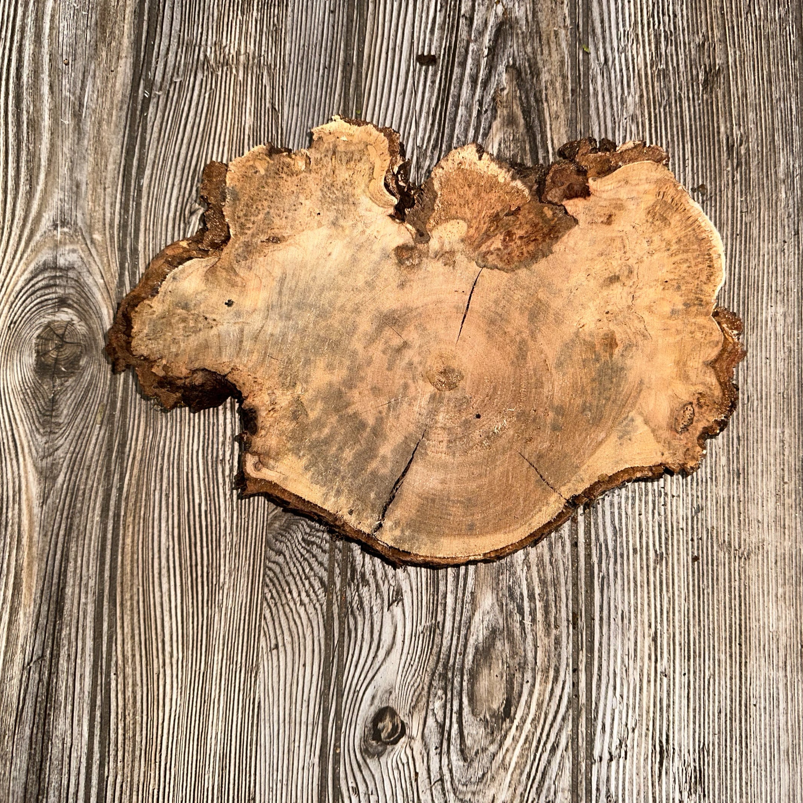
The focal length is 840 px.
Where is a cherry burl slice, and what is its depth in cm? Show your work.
Position in the image: (442, 332)
Edges: (117, 319), (742, 349)
Span in the image = √((742 - 117)² + (349 - 319)²) = 626 px
Real span ≈ 37.0 cm
Distance = focal length · real span / span in the image = 840 · 37.0 / 626 = 49.6 cm
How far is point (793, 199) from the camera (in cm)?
59.8
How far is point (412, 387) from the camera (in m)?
0.494
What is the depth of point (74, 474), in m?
0.578
